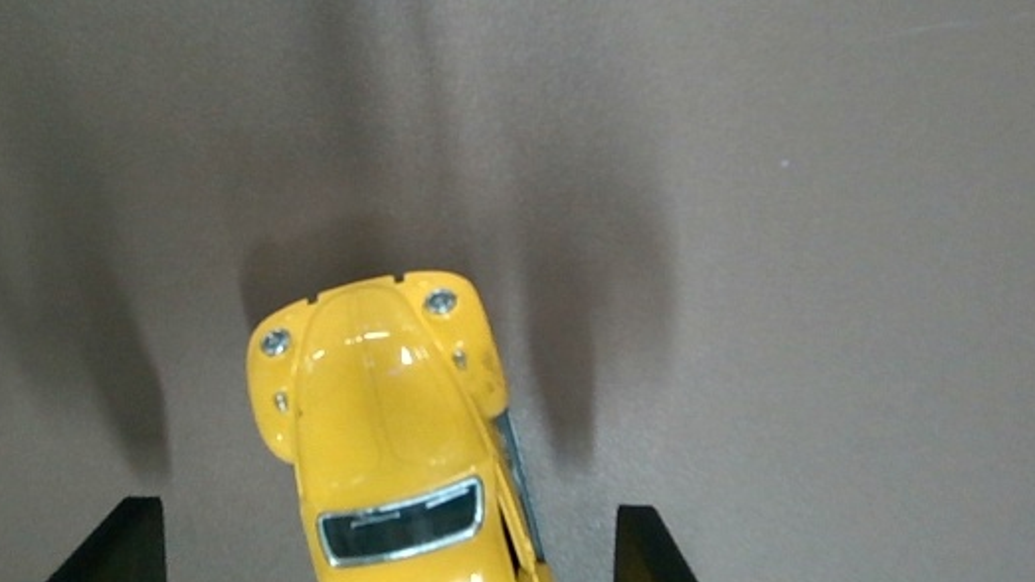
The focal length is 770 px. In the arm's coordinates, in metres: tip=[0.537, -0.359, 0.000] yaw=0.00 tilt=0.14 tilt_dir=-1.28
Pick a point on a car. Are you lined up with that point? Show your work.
Car: pixel (378, 388)
Spot straight below the gripper: (391, 548)
Gap right in the picture ≈ 0.000 m
Gap up in the picture ≈ 0.045 m
Picture right, in the arm's axes = (cos(yaw), sin(yaw)) = (cos(0.00), sin(0.00)) = (1.000, 0.000)
Picture up, in the arm's axes = (-sin(yaw), cos(yaw)) = (0.000, 1.000)
Move = gap right × picture right + gap up × picture up = 0.000 × (1.000, 0.000) + 0.045 × (0.000, 1.000) = (0.000, 0.045) m
Target = tip + move = (0.537, -0.359) + (0.000, 0.045) = (0.537, -0.314) m
Distance to move = √(0.000² + 0.045²) = 0.045 m
Lined up (within 0.02 m)? 0.045 ≥ 0.02, so no
